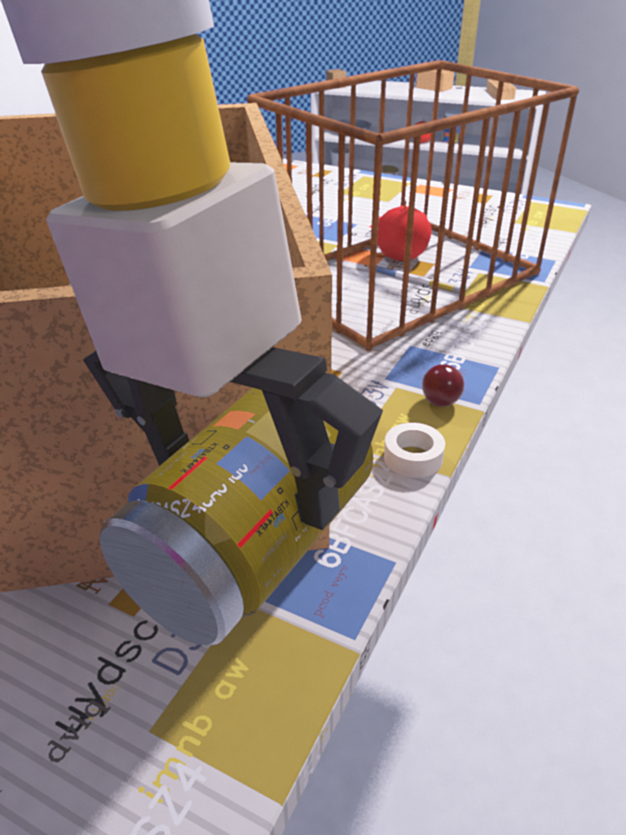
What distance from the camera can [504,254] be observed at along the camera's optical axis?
889mm

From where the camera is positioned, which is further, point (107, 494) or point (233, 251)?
point (107, 494)

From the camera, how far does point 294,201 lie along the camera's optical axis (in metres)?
0.460

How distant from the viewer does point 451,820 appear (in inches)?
46.21

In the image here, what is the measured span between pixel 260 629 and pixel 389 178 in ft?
3.027

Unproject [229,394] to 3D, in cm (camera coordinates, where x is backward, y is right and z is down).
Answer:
(-40.5, -5.0, -1.4)

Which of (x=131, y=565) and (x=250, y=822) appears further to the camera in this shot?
(x=250, y=822)

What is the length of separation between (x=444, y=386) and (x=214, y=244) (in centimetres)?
43.2

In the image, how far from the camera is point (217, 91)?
12.694ft

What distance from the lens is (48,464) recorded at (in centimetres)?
41.3

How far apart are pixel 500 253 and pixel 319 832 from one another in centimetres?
99.5

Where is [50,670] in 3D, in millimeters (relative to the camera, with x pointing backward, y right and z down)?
(-424, -165, 159)

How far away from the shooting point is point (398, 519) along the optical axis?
52.5 centimetres

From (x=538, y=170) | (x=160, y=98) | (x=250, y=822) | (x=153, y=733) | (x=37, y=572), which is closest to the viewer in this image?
(x=160, y=98)

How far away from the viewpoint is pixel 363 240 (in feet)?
3.035

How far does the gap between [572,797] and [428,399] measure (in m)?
0.965

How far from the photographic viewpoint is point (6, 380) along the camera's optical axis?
374mm
